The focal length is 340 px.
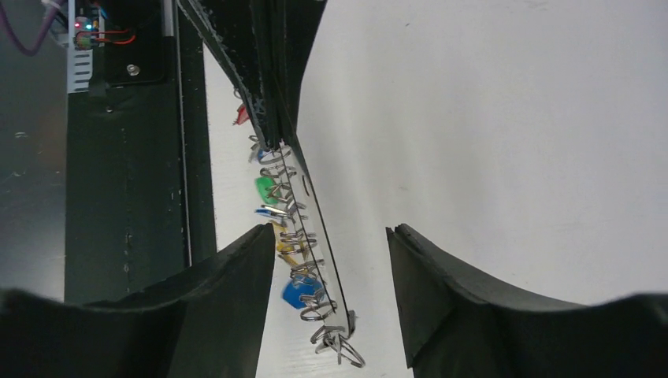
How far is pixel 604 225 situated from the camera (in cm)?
42.6

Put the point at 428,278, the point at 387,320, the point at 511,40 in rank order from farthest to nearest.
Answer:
1. the point at 511,40
2. the point at 387,320
3. the point at 428,278

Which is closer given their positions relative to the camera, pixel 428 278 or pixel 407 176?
pixel 428 278

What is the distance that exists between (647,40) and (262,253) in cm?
64.0

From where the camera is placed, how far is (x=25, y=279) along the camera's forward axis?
1.205 ft

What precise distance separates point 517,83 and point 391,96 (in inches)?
6.92

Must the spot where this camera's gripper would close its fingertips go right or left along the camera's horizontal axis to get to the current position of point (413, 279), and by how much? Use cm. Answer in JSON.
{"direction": "right", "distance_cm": 2.6}

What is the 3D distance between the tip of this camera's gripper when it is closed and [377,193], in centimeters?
26.9

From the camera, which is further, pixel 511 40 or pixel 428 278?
pixel 511 40

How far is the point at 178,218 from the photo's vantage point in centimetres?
39.1

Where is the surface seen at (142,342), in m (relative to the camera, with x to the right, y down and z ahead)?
(-0.028, 0.022, 0.049)

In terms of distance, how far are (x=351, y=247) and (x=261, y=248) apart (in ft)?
0.92

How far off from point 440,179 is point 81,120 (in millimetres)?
439

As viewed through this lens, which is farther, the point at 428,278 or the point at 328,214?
the point at 328,214

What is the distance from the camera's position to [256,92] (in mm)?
132

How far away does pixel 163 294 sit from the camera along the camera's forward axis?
0.07 meters

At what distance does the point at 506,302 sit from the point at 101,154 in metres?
0.46

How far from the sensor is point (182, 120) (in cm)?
41.4

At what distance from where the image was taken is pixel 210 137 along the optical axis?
41.2 centimetres

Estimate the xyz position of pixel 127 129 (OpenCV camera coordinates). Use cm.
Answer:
(-24.8, -7.5, 40.4)

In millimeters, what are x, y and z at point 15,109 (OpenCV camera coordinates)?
(-380, -99, 401)

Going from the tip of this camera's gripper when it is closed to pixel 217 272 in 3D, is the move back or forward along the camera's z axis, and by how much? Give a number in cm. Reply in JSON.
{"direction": "back", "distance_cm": 6.0}

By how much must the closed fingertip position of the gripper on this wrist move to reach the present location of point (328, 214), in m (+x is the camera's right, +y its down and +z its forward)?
(-0.007, 0.009, 0.254)

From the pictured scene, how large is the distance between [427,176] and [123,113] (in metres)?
0.38

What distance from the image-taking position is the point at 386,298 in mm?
390

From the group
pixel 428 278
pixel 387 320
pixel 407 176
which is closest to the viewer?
pixel 428 278

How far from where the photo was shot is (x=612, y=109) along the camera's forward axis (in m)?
0.46
